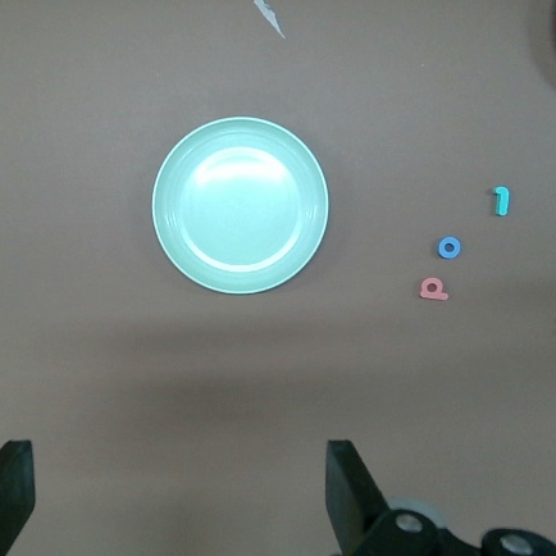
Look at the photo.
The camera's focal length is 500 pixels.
Question: Please work out how wide the blue plate seen at (241, 194) is.
A. 19.5 cm B. 39.2 cm
Answer: A

Question: Estimate the camera's range to the blue plate seen at (241, 194).
A. 106.5 cm B. 16.5 cm C. 30.7 cm D. 57.2 cm
Answer: D

